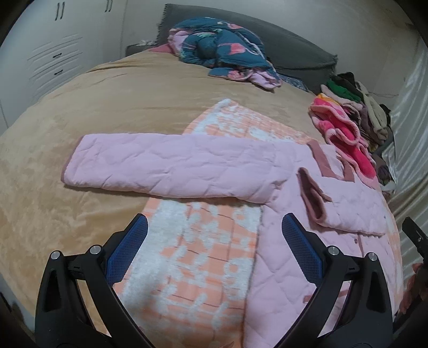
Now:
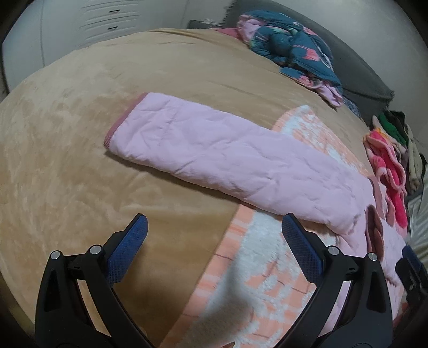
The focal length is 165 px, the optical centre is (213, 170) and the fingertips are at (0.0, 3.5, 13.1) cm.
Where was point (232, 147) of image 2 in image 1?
[138, 158]
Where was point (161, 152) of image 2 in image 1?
[93, 175]
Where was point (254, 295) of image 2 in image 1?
[169, 263]
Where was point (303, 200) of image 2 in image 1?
[197, 181]
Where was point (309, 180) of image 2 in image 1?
[206, 164]
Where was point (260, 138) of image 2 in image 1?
[163, 144]
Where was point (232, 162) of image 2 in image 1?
[134, 169]
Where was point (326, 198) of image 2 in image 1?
[229, 174]
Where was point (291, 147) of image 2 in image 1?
[194, 143]
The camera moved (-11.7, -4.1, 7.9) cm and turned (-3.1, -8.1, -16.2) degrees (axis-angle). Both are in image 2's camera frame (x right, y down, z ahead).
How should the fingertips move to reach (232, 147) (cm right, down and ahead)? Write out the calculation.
Match in image 1: (138, 158)
Lens distortion: too large to triangulate
Depth by eye ≈ 23.4 cm
Right of the camera = (x − centre x) × depth / focal length = (232 − 213) × 23.4 / 165 = 2.7 cm
Down from the camera = (y − centre y) × depth / focal length = (147 − 170) × 23.4 / 165 = -3.3 cm
From the fingertips = (right, down, depth) − fingertips = (2.7, -3.3, 23.4) − (0.0, 3.5, 13.1) = (2.7, -6.8, 10.3) cm
Would closing now pinch that exact spot? no
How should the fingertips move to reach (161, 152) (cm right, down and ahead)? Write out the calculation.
Match in image 1: (93, 175)
Lens distortion: too large to triangulate
Depth by eye ≈ 20.1 cm
Right of the camera ≈ -6.6 cm
Down from the camera ≈ -2.3 cm
From the fingertips = (right, down, depth) − fingertips = (-6.6, -2.3, 20.1) − (0.0, 3.5, 13.1) = (-6.6, -5.8, 7.0) cm
Would closing now pinch that exact spot? no
